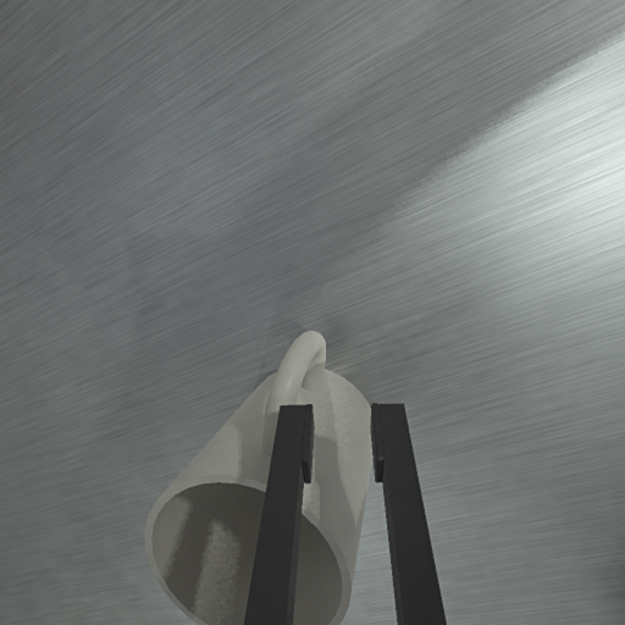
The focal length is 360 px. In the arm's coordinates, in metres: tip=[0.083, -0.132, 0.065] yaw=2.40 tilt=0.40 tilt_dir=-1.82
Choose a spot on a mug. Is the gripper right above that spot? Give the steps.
Mug: pixel (227, 516)
Where the gripper would land: (368, 339)
Error right in the picture ≈ -0.063 m
Error up in the picture ≈ -0.078 m
Picture right, in the arm's axes = (cos(yaw), sin(yaw)) = (cos(2.40), sin(2.40)) = (-0.737, 0.675)
Picture up, in the arm's axes = (-sin(yaw), cos(yaw)) = (-0.675, -0.737)
Move = error right * picture right + error up * picture up = -0.063 * (-0.737, 0.675) + (-0.078) * (-0.675, -0.737) = (0.099, 0.015) m
Target = tip + move = (0.083, -0.132) + (0.099, 0.015) = (0.182, -0.117) m
Distance to move = sqrt(0.099^2 + 0.015^2) = 0.100 m
Lined up (within 0.02 m)? 0.100 >= 0.02, so no
